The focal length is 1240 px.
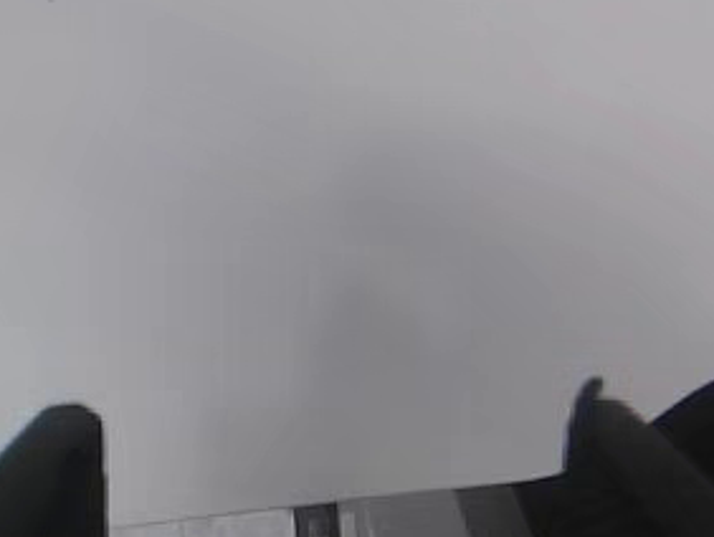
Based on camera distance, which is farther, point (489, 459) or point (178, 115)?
point (489, 459)

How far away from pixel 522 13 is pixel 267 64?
6.0 cm

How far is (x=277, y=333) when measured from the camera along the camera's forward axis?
0.30 m

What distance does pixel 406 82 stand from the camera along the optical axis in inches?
11.36

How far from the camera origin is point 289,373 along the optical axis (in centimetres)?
30.7

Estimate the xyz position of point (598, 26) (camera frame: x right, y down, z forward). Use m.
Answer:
(0.056, -0.056, 0.288)

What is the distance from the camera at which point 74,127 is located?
0.29 metres

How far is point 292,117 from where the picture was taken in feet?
0.95

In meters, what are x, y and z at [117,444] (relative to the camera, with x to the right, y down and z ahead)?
(-0.059, 0.043, 0.309)

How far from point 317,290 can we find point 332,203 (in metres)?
0.02

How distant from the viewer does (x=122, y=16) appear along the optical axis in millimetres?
279

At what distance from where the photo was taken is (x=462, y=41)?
0.29 m

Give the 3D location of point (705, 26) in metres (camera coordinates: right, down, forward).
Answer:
(0.081, -0.056, 0.290)

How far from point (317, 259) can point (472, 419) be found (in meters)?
0.06

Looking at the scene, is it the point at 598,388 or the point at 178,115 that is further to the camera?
the point at 598,388

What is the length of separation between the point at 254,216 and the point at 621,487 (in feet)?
0.66

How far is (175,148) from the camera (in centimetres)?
28.9

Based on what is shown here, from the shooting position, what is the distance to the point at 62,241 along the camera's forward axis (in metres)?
0.29

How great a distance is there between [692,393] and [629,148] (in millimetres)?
66

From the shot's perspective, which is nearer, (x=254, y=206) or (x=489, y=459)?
(x=254, y=206)
